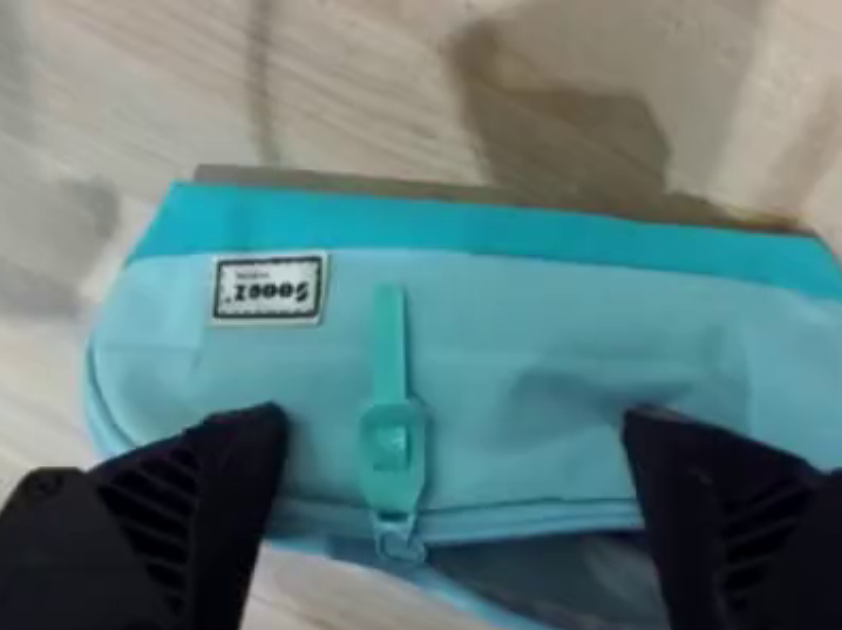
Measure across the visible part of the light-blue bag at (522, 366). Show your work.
Real size: about 11.3 cm
Edges: (497, 619), (538, 210)
Apparent size = sqrt((538 - 497)^2 + (619 - 210)^2) = 411 px
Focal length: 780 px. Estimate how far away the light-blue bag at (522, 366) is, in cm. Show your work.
Distance = focal length * real size / apparent size = 780 * 11.3 / 411 = 21.4 cm
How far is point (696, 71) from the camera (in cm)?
21.6
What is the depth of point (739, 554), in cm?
10.2
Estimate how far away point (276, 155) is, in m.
0.244
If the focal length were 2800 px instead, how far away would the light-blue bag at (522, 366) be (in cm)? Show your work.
Distance = focal length * real size / apparent size = 2800 * 11.3 / 411 = 77.0 cm
